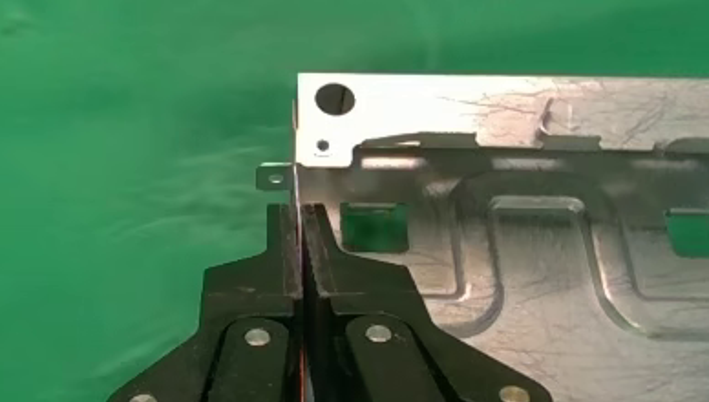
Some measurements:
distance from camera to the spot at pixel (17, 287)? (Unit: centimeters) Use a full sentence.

The spot at pixel (17, 287) has a depth from the camera of 17.0 cm.

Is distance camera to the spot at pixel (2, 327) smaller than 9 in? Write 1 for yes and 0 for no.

1

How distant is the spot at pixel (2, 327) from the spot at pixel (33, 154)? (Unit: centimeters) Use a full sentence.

Measured in 3D, the distance from the spot at pixel (33, 154) to the spot at pixel (2, 327) is 4.2 cm.

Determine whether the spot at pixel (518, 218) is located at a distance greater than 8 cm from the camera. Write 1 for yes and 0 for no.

1

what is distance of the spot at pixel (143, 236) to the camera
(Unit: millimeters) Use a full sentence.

In this image, the depth of the spot at pixel (143, 236) is roughly 179 mm.

